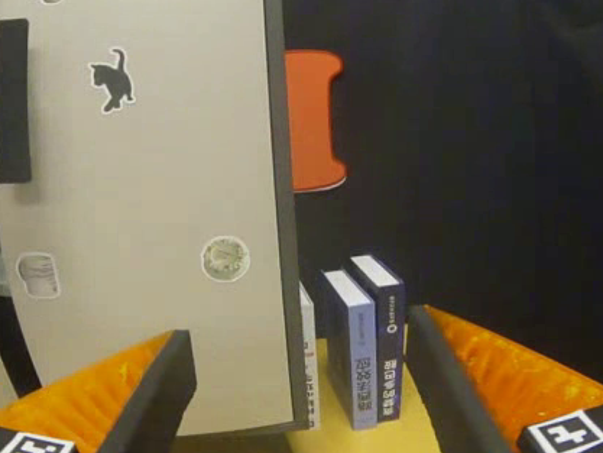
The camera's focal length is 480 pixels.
- Length of the straight line joining the spot at (161,307) and the books located at (363,345)?
A. 191 millimetres
B. 365 millimetres
- B
- So how far away from us is the spot at (16,285) in this picture?
A. 808 millimetres
B. 1619 millimetres
C. 202 millimetres
D. 404 millimetres
- D
- Work out how far the books located at (363,345) is from the camera's viewpoint.
A. 699 millimetres
B. 1188 millimetres
- A
- The spot at (375,235) vs the spot at (22,216), which is nearer the lens?
A. the spot at (375,235)
B. the spot at (22,216)
- B
- Check whether the distance from the camera to the spot at (161,307) exceeds 200 millimetres.
A. Yes
B. No
- A
- Which is more close to camera, the spot at (498,317) or the spot at (313,256)?
A. the spot at (313,256)
B. the spot at (498,317)
- A
- The spot at (109,207) is how far from the camera?
A. 804 millimetres
B. 405 millimetres
C. 1598 millimetres
D. 3175 millimetres
- B
- So how far is the spot at (498,317) from the spot at (375,235)?
A. 1648 millimetres
B. 3012 millimetres
C. 902 millimetres
D. 493 millimetres
- D
